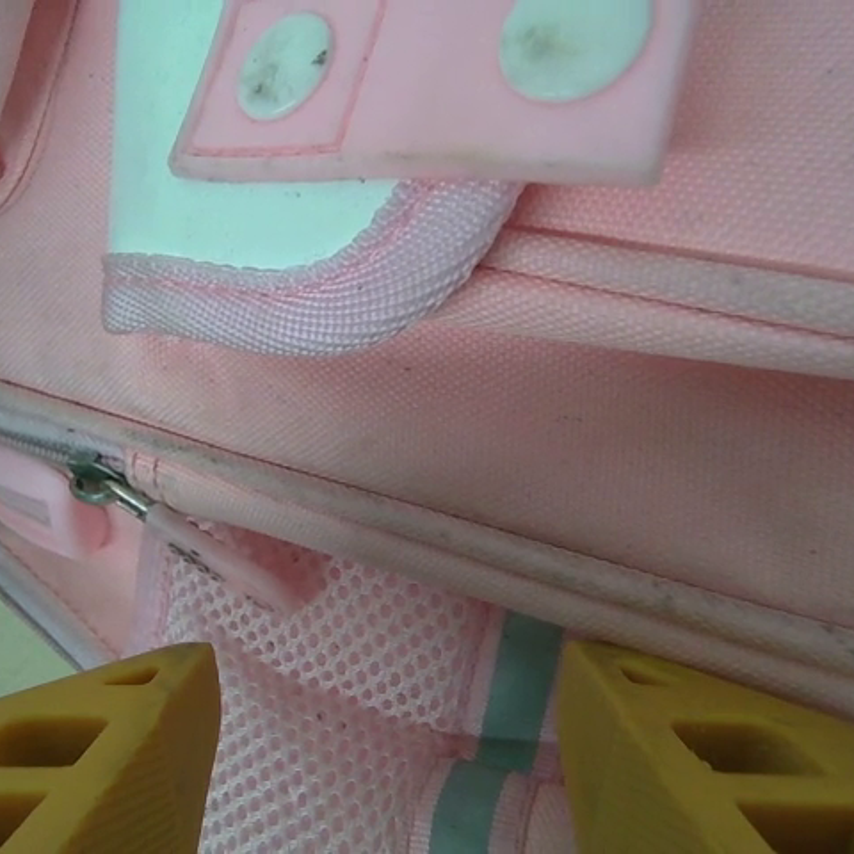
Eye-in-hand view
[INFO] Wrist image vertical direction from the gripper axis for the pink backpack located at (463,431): up
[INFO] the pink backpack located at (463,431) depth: 0.086 meters
